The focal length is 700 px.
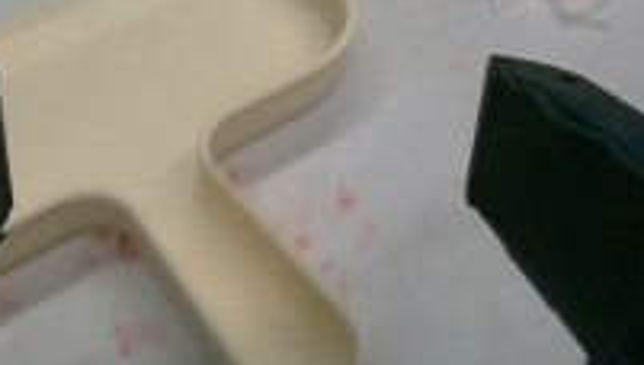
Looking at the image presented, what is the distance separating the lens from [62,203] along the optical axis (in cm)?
17.6

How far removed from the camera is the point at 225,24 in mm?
240

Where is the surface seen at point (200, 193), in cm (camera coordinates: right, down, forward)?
(-3.5, 0.3, 19.5)

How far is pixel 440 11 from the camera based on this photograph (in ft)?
0.817

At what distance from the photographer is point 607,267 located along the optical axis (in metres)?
0.088

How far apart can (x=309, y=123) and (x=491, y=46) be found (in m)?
0.069

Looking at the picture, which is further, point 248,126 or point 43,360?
point 248,126

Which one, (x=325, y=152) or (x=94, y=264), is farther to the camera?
(x=325, y=152)

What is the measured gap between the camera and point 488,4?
251 mm

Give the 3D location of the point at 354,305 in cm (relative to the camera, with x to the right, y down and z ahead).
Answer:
(0.7, 3.0, 17.7)

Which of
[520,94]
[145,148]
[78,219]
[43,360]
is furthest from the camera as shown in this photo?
[145,148]

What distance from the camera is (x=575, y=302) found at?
93 millimetres

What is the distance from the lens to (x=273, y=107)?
0.208m

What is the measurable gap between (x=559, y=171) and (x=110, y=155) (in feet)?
0.466

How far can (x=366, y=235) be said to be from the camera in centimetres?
19.0

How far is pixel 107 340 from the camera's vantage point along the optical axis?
16.6 cm

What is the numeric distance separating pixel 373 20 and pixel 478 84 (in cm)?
4.4

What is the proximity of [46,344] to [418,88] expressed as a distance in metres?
0.134

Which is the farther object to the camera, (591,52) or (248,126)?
(591,52)

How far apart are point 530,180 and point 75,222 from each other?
4.92 inches

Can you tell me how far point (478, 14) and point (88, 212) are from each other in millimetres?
149

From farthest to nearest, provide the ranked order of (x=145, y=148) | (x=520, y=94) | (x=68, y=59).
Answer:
(x=68, y=59) > (x=145, y=148) > (x=520, y=94)

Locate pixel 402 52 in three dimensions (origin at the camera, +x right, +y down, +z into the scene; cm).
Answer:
(2.5, -4.3, 23.5)
